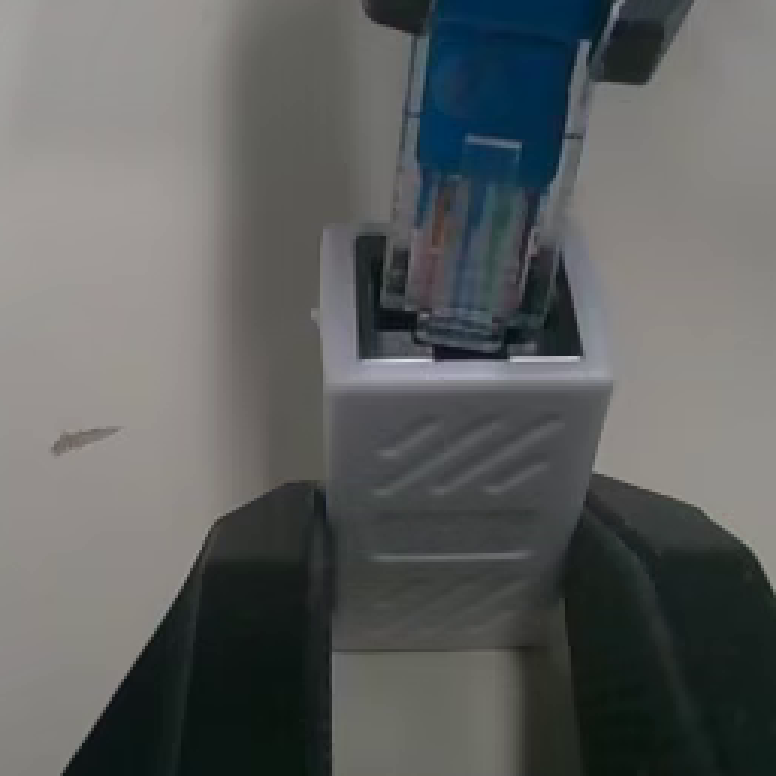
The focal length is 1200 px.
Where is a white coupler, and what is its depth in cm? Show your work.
Location: (460, 472)
Edges: (324, 439), (599, 439)
Apparent size = 599 - 324 = 275 px
True size ~ 2.0 cm
Depth = focal length * true size / apparent size = 1200 * 2.0 / 275 = 8.7 cm
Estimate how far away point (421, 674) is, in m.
0.102
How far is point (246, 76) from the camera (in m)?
0.167
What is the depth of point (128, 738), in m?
0.068
